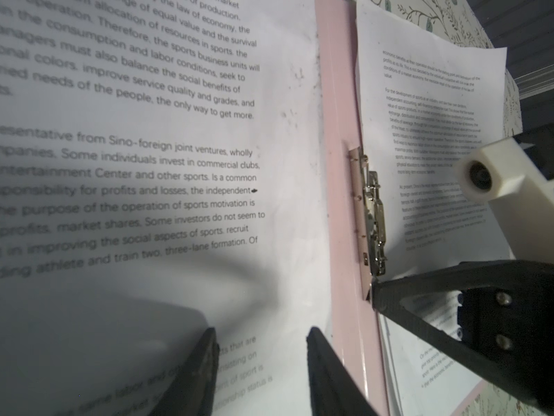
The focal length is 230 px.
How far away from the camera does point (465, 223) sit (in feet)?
0.762

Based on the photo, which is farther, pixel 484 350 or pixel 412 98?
pixel 412 98

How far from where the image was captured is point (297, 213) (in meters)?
0.125

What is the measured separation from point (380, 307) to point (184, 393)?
0.128 meters

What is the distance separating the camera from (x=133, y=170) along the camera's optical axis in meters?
0.083

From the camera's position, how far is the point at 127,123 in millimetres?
83

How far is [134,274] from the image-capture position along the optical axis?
0.080 meters

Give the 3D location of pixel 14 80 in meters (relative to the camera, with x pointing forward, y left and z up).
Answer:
(0.066, 0.080, 0.037)

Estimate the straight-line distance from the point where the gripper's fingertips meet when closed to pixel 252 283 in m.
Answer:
0.023

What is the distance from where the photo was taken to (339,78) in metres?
0.161

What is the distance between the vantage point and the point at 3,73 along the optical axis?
6.4cm

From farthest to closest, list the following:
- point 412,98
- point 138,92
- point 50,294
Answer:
point 412,98
point 138,92
point 50,294

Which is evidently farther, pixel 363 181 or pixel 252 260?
pixel 363 181

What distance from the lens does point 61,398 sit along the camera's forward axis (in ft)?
0.214

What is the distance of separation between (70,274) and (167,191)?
0.128 feet

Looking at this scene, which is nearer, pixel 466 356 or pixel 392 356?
pixel 466 356

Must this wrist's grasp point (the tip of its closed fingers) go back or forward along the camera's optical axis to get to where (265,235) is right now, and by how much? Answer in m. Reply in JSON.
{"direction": "forward", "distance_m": 0.019}

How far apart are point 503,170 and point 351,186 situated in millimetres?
87

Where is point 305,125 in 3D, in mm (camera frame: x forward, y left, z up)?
(135, -16, 44)

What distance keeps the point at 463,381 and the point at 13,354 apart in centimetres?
31.8

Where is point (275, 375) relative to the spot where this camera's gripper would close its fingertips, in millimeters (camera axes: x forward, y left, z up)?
(16, -6, -22)

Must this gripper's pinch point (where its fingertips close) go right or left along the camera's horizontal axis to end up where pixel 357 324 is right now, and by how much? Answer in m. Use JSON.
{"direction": "right", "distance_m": 0.057}

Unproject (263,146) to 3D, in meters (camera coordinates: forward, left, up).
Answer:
(0.117, 0.007, 0.029)

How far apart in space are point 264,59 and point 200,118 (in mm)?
51

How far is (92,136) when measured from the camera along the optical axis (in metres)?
0.076

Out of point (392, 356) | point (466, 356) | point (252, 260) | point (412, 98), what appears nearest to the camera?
point (252, 260)

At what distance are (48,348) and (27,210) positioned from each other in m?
0.039
